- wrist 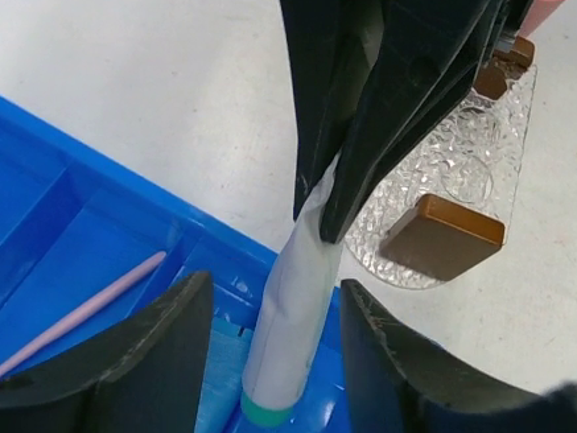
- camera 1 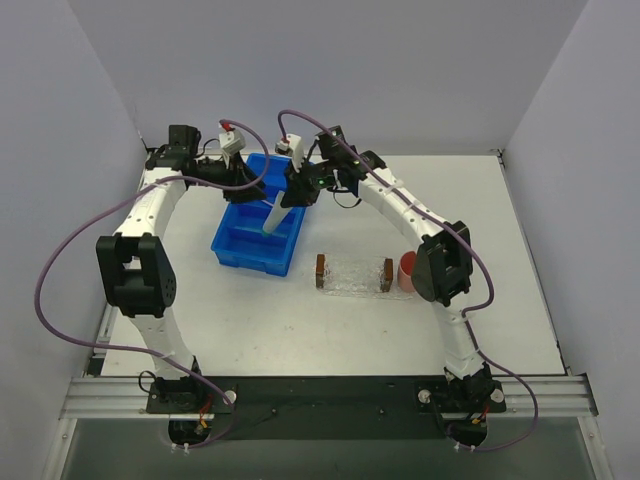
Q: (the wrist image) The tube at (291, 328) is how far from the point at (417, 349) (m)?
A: The distance is about 0.122 meters.
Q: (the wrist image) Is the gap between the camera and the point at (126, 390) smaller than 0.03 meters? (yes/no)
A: no
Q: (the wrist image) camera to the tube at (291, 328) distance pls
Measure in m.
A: The tube at (291, 328) sits about 0.209 meters away.
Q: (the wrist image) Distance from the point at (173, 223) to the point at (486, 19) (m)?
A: Around 0.214 meters, point to point.
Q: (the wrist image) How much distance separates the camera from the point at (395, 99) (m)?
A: Maybe 0.145 meters.
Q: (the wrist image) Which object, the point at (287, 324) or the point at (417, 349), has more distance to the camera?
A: The point at (287, 324) is farther.
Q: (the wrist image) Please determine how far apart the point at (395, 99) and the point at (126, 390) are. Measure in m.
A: I get 0.104 meters.
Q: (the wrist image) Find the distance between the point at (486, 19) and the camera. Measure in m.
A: Roughly 0.141 meters from the viewpoint.
